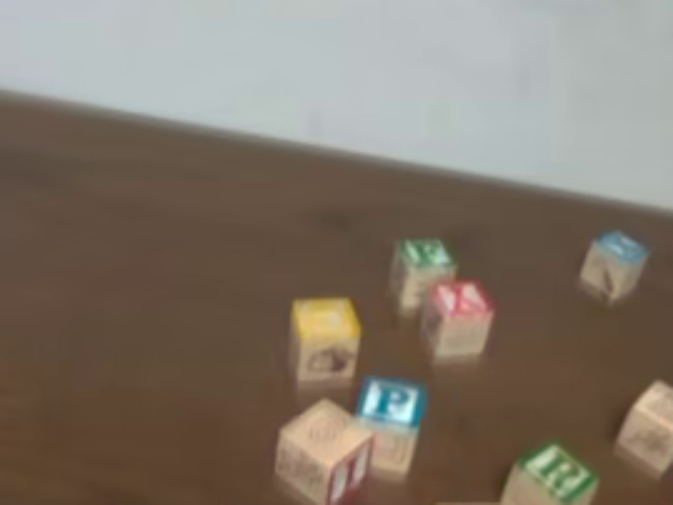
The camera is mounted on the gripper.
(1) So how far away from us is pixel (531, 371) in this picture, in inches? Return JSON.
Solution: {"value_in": 17.8}
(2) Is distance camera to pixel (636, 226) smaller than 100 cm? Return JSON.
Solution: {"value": true}
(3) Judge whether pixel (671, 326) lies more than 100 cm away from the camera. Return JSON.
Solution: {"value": false}
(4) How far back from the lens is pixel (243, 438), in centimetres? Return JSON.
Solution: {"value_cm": 39.2}
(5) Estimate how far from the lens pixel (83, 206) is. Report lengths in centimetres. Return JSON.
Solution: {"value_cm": 54.2}
